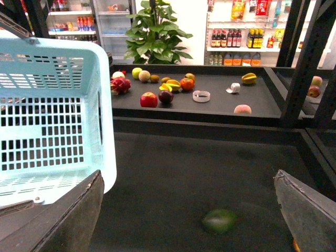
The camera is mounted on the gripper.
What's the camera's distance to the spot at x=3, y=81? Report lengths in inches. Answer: Approx. 17.1 in
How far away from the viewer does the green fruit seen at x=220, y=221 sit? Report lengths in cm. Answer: Approx. 51.2 cm
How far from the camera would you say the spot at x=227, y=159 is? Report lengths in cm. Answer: Approx. 76.0 cm
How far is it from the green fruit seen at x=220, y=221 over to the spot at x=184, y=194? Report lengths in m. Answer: Approx. 0.152 m
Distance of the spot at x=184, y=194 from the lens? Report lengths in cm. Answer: Approx. 63.8 cm
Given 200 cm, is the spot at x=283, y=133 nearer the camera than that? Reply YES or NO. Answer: YES
